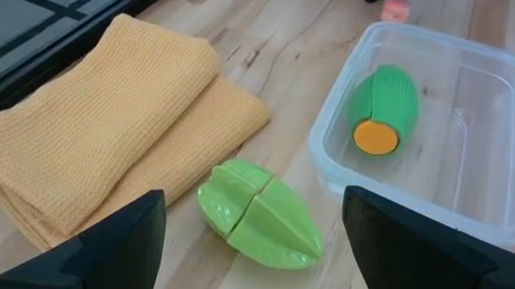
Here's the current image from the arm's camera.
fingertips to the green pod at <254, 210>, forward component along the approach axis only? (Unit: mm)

80 mm

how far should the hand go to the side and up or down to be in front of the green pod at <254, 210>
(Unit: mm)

right: 9 mm; down: 50 mm

